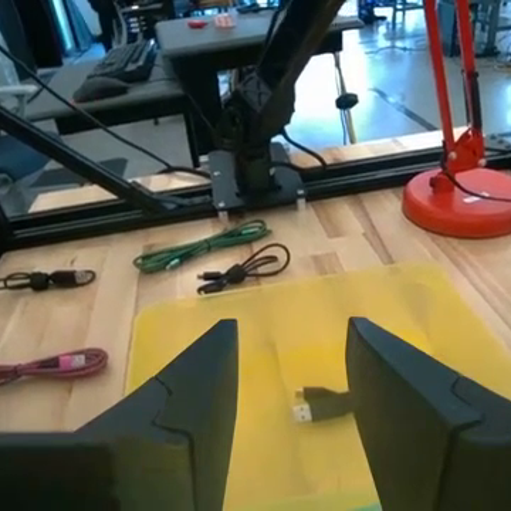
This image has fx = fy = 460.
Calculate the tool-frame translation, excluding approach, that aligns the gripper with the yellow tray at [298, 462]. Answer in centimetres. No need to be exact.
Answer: Right by 2 cm; down by 19 cm.
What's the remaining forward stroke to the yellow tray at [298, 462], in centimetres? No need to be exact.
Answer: 16 cm.
